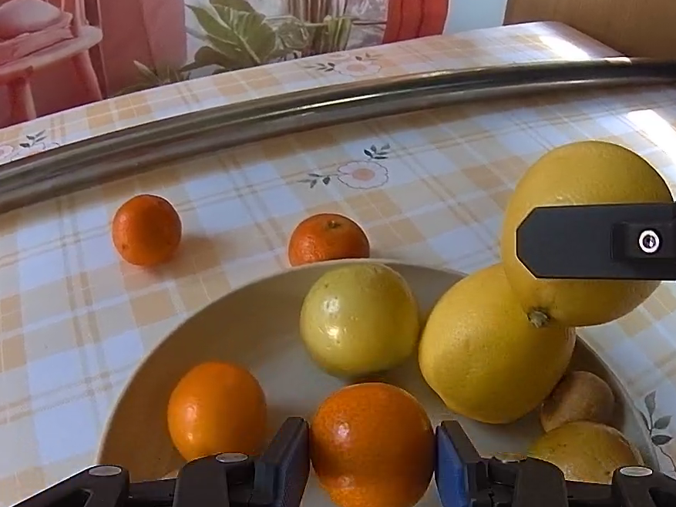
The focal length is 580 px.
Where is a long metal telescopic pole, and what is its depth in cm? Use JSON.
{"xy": [227, 113], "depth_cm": 33.9}
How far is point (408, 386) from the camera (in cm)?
23.0
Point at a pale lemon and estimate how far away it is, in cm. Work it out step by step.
Pixel: (358, 320)
Opposite edges: (303, 344), (414, 295)
Span in the image = √((414 − 303)² + (344 − 295)²) = 121 px
Real span ≈ 4.6 cm
Distance from the camera = focal length × real span / span in the image = 580 × 4.6 / 121 = 22.0 cm
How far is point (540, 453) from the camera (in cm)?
17.9
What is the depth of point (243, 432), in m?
0.184
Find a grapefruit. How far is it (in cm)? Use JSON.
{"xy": [589, 183], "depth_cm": 15.4}
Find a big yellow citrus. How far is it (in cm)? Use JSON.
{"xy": [490, 348], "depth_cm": 19.1}
